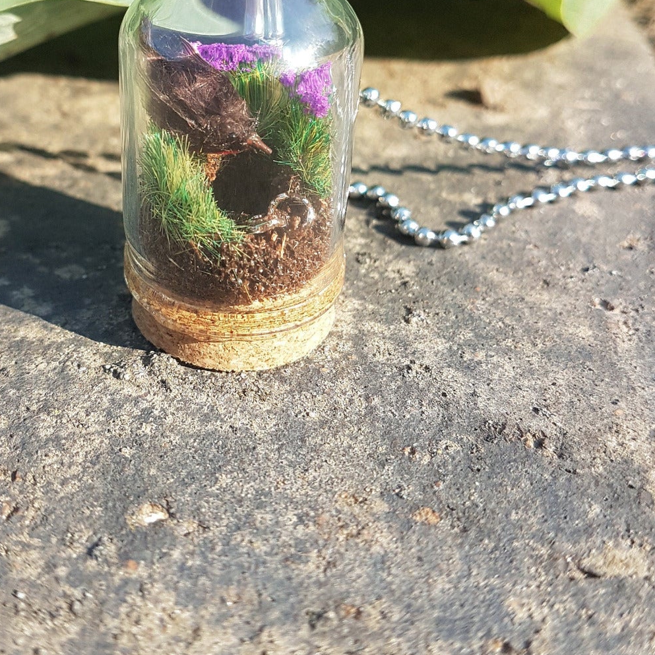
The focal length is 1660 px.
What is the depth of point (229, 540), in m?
0.148
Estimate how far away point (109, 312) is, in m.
0.173
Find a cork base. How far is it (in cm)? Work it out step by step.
Location: (240, 323)
Edges: (134, 320), (332, 320)
Size in the image = 332 − 134 = 198 px
True size ≈ 1.9 cm
Distance = focal length × true size / size in the image = 1660 × 1.9 / 198 = 15.9 cm
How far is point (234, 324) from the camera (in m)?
0.161
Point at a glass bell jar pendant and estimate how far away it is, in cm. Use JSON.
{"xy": [235, 145], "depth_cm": 15.7}
